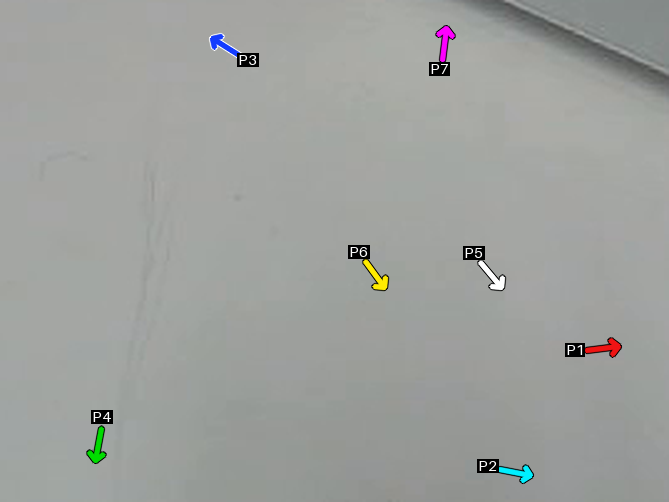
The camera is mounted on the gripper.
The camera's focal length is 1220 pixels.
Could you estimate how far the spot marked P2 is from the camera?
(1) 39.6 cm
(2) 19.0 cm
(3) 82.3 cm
1
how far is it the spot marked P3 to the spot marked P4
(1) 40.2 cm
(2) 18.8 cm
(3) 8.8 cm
2
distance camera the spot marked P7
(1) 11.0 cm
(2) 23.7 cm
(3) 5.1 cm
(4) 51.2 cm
4
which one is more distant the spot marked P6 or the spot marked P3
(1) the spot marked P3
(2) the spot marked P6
1
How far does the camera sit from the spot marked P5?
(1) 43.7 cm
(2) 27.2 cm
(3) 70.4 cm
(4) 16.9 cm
1
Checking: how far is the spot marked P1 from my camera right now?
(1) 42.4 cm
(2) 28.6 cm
1
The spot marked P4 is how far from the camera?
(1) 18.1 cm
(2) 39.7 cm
2
